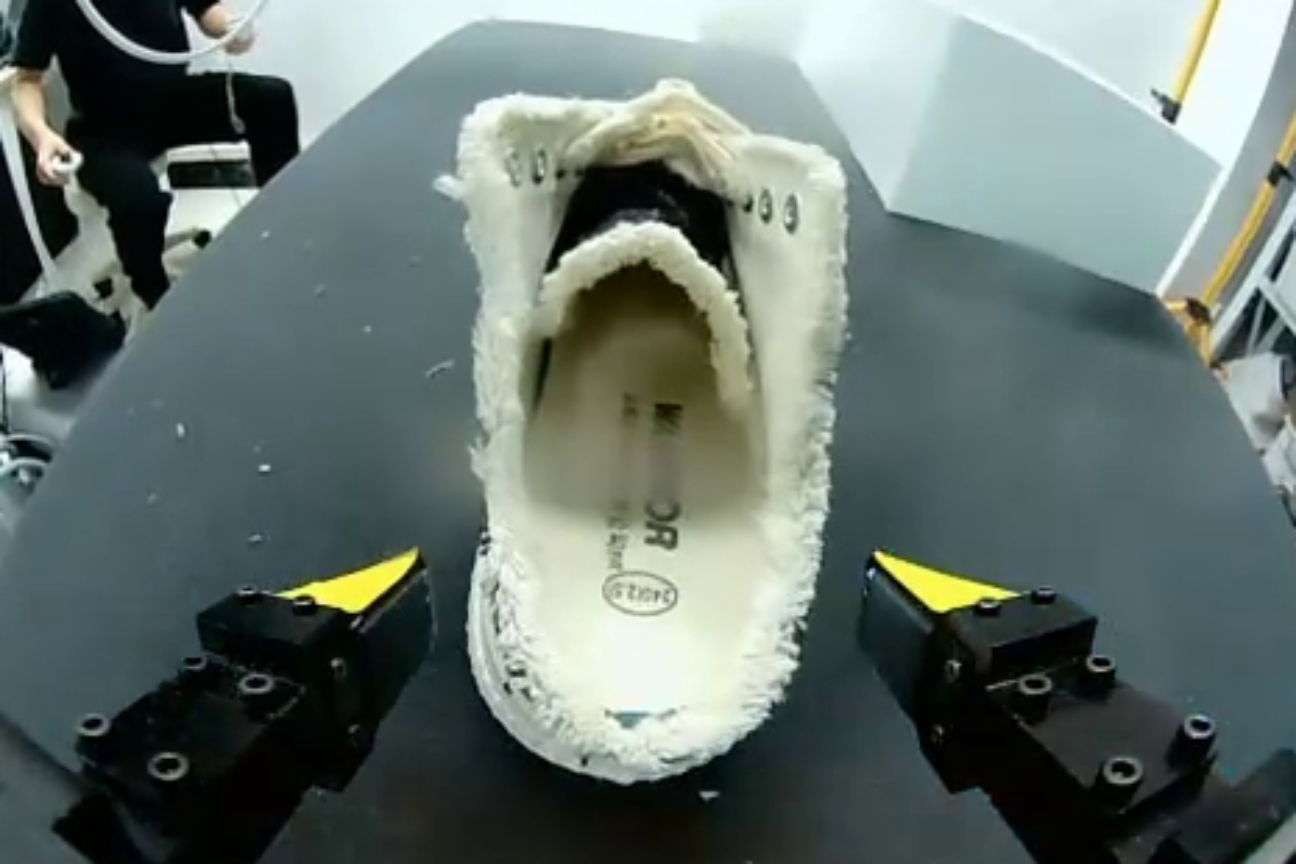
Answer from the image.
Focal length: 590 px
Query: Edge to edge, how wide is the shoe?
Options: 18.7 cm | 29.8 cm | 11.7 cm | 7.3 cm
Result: 7.3 cm
